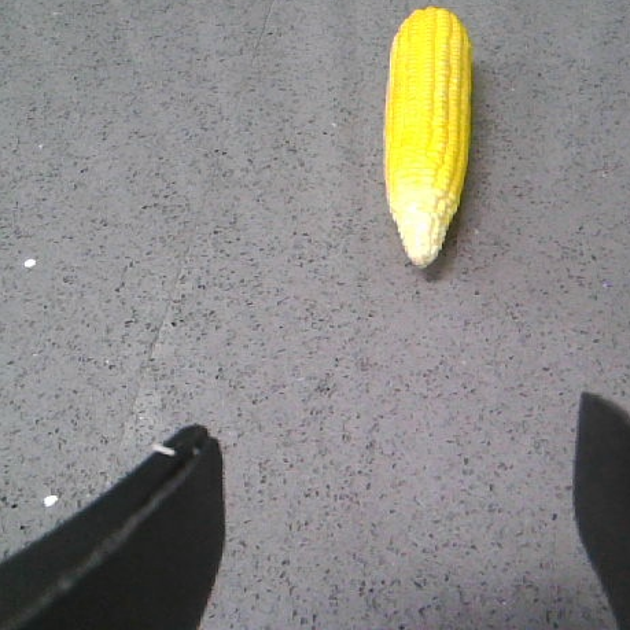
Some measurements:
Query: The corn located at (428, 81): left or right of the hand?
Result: Right
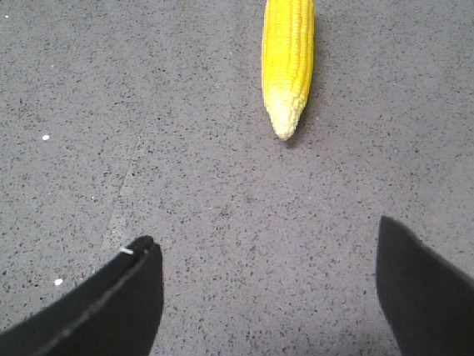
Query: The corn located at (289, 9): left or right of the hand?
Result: Right
